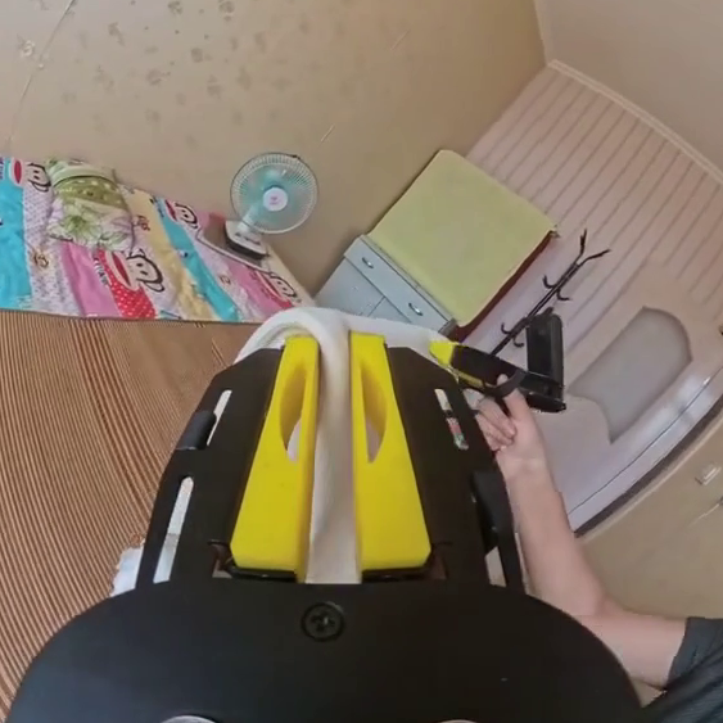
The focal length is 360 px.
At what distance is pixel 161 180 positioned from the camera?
3.898 feet

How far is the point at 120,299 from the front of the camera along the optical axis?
2.430 ft

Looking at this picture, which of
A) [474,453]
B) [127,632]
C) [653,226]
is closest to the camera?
[127,632]

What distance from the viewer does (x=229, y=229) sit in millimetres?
1425

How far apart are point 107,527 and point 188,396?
13.61 inches

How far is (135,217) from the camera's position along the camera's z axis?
102.3 cm

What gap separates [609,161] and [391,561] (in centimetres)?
299.7

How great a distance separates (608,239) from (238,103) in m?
2.352

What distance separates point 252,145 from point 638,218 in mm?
2454

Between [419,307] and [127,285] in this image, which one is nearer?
[127,285]

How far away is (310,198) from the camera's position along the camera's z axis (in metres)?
1.370

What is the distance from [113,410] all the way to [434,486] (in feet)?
2.123

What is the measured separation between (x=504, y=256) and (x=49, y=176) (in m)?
2.216

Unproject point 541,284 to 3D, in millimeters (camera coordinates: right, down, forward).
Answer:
(1185, -490, 2184)

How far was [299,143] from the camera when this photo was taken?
1.499 metres

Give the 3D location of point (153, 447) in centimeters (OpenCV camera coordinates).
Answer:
(-35.7, 15.3, 55.5)

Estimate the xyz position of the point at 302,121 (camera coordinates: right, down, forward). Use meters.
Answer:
(-0.259, -1.090, 1.413)

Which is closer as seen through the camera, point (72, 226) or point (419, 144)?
point (72, 226)

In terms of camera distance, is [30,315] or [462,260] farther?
[462,260]

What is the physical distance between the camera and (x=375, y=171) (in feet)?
6.438

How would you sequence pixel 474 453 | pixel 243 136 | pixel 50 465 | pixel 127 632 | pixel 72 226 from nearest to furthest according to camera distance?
pixel 127 632, pixel 474 453, pixel 50 465, pixel 72 226, pixel 243 136

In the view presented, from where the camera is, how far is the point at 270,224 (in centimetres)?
136.8

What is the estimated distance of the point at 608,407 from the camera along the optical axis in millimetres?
2092
